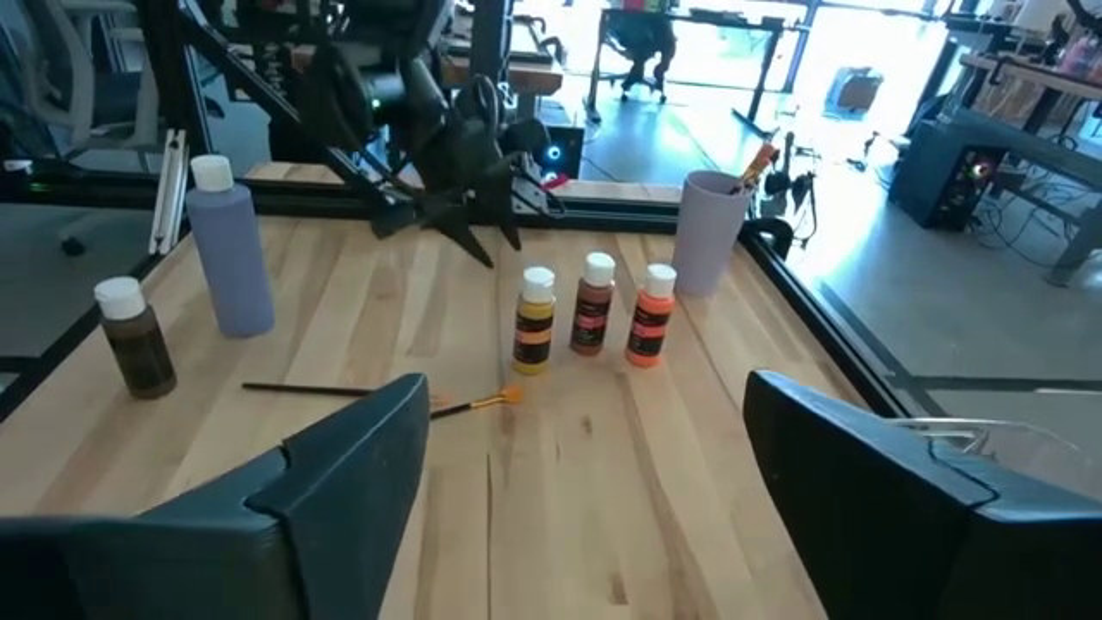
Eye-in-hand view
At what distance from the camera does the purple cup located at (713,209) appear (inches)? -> roughly 23.8 inches
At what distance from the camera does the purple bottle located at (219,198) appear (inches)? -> roughly 17.9 inches
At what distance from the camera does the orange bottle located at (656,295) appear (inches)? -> roughly 19.8 inches
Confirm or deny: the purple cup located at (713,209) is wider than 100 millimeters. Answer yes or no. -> no
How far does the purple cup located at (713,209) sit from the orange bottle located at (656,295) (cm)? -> roughly 16.1 centimeters
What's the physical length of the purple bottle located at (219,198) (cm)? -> roughly 16.6 centimeters
